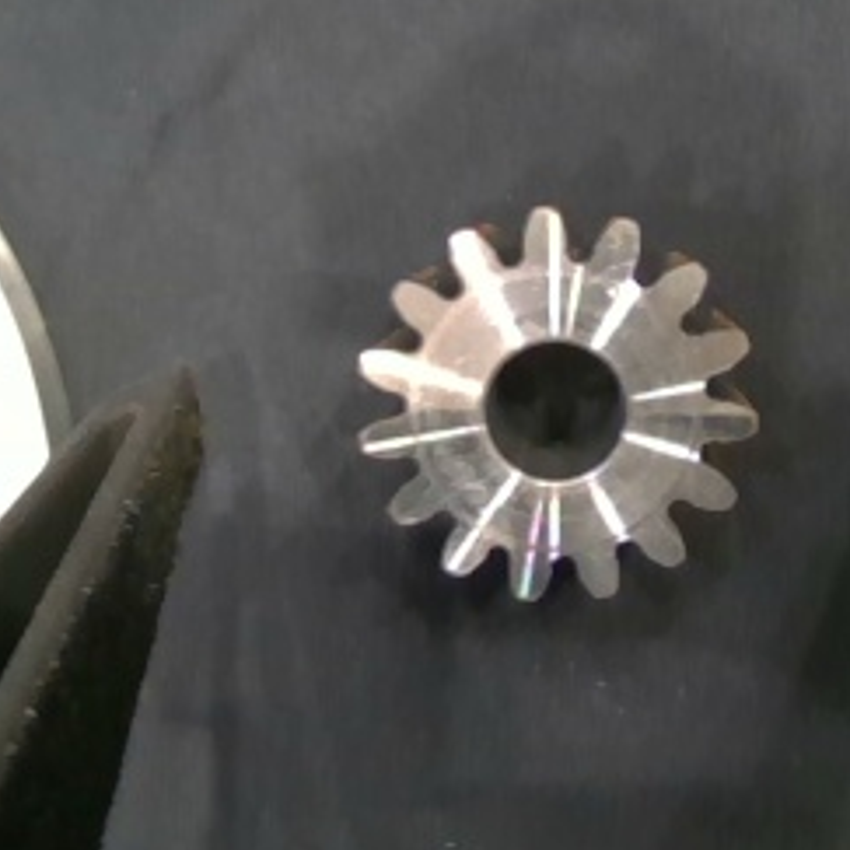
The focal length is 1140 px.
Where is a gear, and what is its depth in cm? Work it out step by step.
Position in the image: (561, 418)
Opposite edges: (559, 215), (559, 557)
Size in pixels = 557 − 215 = 342 px
True size ≈ 3.8 cm
Distance from the camera = focal length × true size ÷ size in pixels = 1140 × 3.8 ÷ 342 = 12.7 cm
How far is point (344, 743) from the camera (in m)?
0.158
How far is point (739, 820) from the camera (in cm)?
15.5
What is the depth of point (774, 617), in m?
0.149
